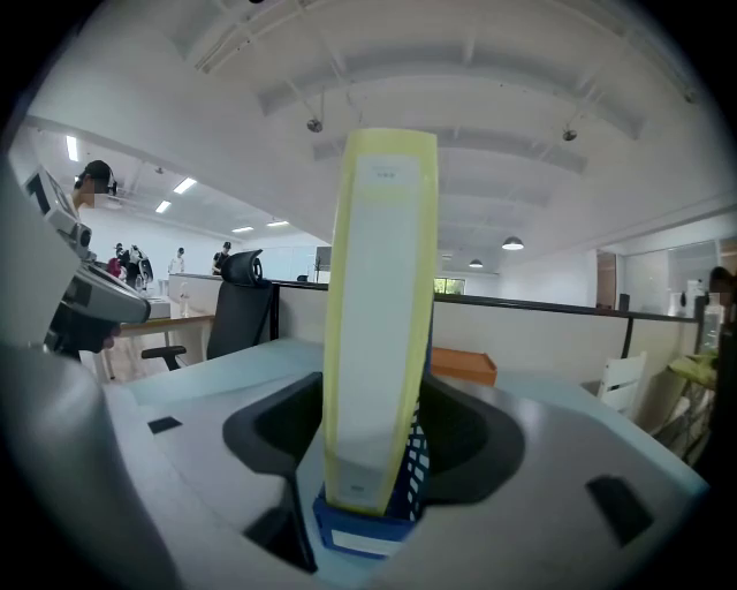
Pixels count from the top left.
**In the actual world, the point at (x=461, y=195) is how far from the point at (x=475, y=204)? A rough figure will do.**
47 cm

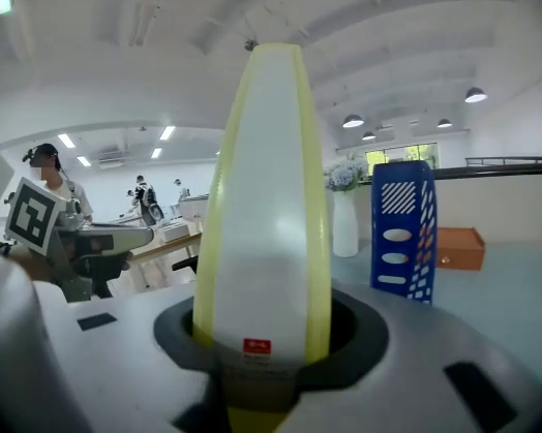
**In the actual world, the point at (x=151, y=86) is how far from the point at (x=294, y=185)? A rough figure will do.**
284 cm

